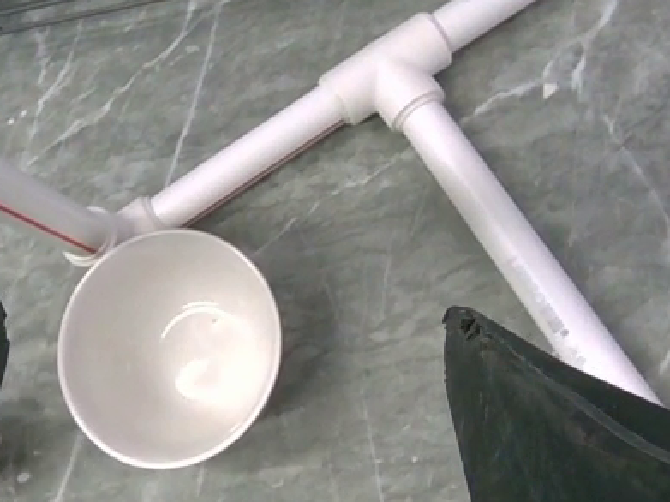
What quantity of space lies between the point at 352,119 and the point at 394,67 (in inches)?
1.41

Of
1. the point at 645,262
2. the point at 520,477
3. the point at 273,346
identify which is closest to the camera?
the point at 520,477

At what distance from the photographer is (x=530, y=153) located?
411 millimetres

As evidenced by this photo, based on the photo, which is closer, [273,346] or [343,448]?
[273,346]

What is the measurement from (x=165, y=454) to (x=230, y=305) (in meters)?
0.088

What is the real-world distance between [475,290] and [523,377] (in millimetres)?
294

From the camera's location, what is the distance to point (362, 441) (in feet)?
1.276

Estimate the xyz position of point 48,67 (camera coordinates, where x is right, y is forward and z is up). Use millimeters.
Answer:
(-192, 476, 123)

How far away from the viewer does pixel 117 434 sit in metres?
0.359

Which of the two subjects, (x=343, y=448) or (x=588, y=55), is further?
(x=588, y=55)

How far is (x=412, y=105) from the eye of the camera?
1.296 ft

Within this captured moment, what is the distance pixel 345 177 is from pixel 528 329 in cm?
12.7

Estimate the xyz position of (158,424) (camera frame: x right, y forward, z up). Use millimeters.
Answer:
(-94, 388, -91)

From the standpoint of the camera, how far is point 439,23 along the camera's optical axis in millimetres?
407

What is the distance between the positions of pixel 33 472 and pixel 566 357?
294mm

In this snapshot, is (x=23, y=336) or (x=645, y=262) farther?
(x=23, y=336)

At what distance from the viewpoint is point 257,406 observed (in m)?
0.343

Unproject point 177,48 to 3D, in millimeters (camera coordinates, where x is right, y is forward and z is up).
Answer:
(-101, 463, 129)

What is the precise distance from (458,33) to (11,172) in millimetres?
245

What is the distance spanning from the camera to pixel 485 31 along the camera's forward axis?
418mm

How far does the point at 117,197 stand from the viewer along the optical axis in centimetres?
44.5

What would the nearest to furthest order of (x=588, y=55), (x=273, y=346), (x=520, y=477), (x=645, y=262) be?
(x=520, y=477), (x=273, y=346), (x=645, y=262), (x=588, y=55)

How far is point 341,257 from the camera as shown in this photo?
414 mm
